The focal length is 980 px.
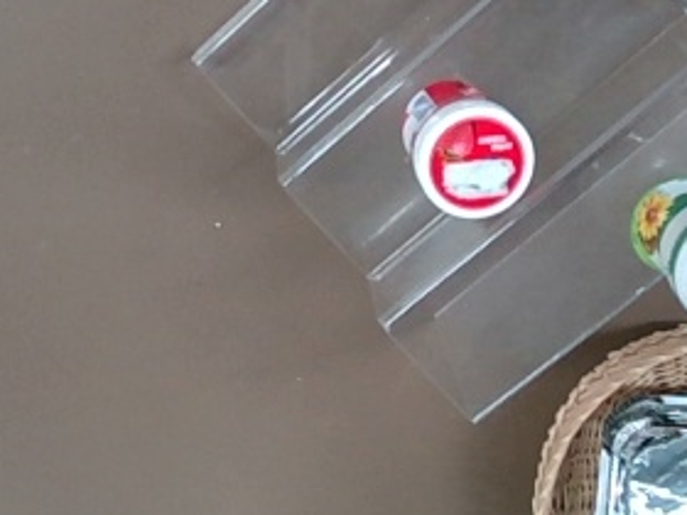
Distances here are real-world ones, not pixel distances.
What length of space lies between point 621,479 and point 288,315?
0.796 feet

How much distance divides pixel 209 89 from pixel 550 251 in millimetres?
227

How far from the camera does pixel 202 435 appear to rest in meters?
0.678

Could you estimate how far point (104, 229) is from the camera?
0.621 meters

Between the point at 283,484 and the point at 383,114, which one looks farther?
the point at 283,484

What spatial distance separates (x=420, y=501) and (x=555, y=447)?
11.6 centimetres

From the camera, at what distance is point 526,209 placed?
57.1cm

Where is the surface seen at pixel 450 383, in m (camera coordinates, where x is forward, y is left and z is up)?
(0.557, -0.060, -0.071)

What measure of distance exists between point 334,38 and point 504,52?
104 millimetres

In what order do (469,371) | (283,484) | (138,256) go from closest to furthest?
(469,371) → (138,256) → (283,484)

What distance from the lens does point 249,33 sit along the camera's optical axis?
1.900ft

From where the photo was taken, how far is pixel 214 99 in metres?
0.597

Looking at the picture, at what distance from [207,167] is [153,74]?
67 mm

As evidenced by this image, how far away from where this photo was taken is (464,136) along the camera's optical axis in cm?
39.5

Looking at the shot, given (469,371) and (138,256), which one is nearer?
(469,371)

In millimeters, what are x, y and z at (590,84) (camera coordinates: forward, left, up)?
(603, -154, 108)

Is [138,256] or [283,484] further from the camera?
[283,484]

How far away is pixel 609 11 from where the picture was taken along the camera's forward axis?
59.0 centimetres

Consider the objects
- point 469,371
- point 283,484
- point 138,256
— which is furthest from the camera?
point 283,484

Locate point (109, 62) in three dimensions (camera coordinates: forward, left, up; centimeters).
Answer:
(58.6, 14.3, 11.9)

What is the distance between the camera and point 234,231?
0.627 metres

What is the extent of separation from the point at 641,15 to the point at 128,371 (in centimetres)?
40.3

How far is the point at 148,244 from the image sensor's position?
62.6cm
